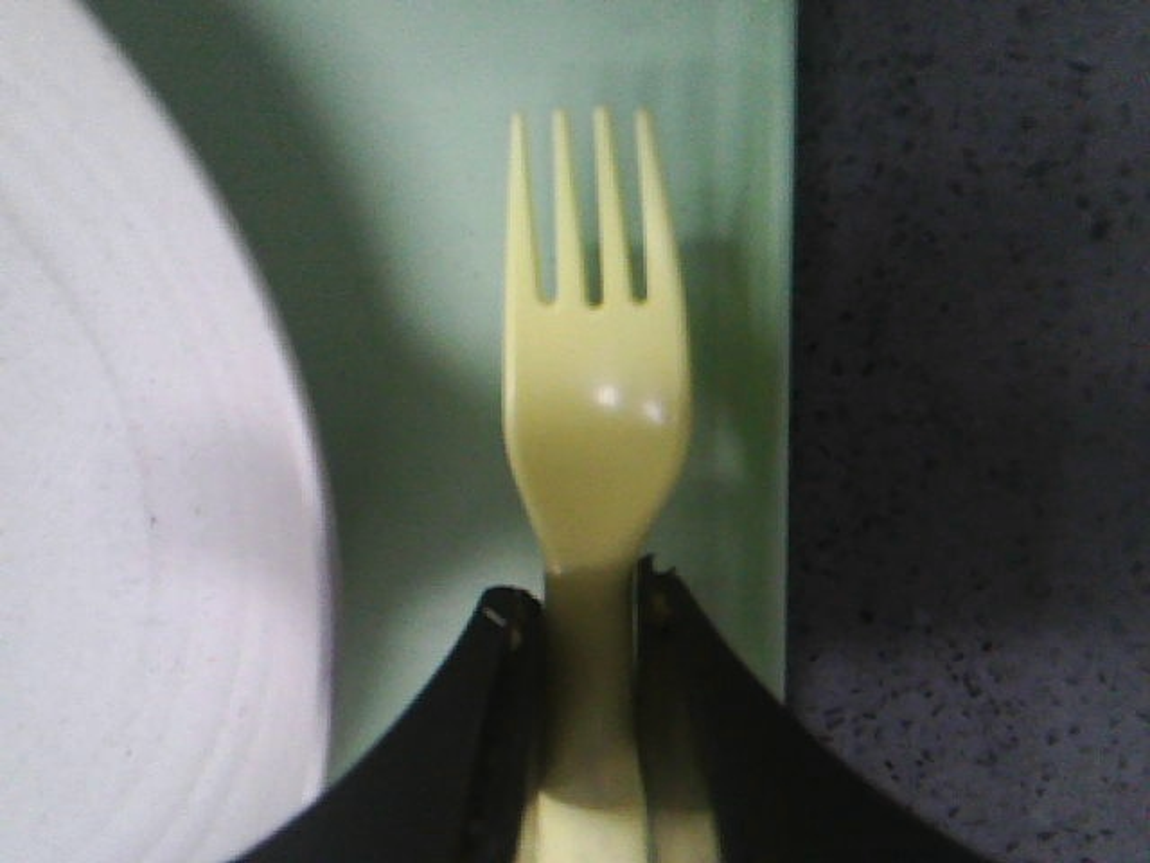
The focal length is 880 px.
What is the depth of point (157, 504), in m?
0.145
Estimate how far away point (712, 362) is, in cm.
13.7
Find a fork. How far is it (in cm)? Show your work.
Pixel: (597, 369)
Edge pixels: (518, 485), (671, 485)
Apparent span = 671 - 518 = 153 px
Physical span: about 1.9 cm
Distance = focal length * physical span / apparent span = 880 * 1.9 / 153 = 10.9 cm
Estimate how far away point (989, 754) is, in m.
0.153
